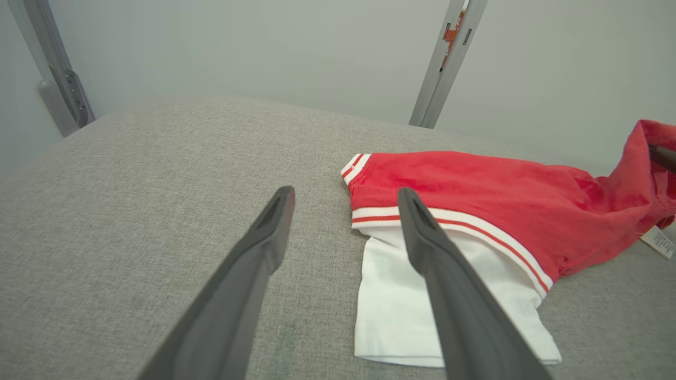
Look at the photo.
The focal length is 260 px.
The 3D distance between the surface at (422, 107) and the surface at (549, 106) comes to 13.1 inches.
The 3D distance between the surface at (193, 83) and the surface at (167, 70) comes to 2.8 inches.
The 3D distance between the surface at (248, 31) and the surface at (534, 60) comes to 27.1 inches.
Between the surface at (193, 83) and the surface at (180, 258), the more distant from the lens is the surface at (193, 83).
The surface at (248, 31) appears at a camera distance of 24.0 inches.
